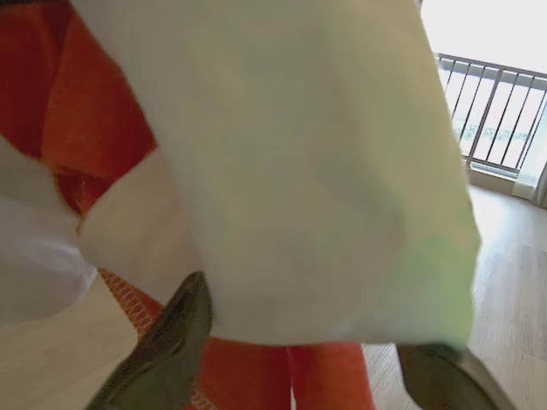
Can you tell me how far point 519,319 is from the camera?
1275 mm

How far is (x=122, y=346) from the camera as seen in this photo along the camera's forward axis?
88.2 centimetres

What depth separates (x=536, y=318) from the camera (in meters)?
1.304

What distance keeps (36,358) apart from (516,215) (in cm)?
253.8

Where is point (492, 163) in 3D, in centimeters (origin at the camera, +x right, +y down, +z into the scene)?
(165.7, -31.1, 318.5)

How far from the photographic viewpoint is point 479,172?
3.146 m

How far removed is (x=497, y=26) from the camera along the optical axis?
120.91 inches

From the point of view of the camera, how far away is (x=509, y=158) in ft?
10.252

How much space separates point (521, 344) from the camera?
1149 mm

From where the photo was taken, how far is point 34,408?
0.717 m

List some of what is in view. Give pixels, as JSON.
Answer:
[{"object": "white cloth", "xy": [280, 116]}]

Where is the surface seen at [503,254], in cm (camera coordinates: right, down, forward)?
(100.1, 21.6, 182.0)
